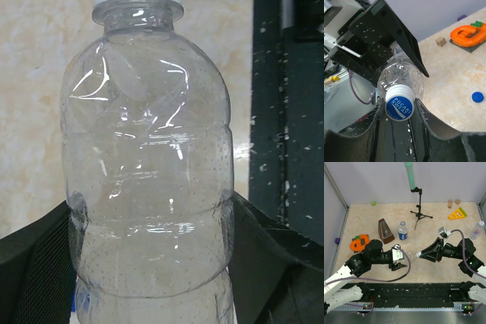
- Need the closer of point (2, 53) and point (108, 72) to the camera.
= point (108, 72)
- Need the closer of point (82, 133) and point (281, 28) to the camera.
= point (82, 133)
- camera to point (168, 51) distance pls
Use cm. Round it.
= 10
- Need depth of point (191, 211) from the camera. Use cm. Round it.
= 10
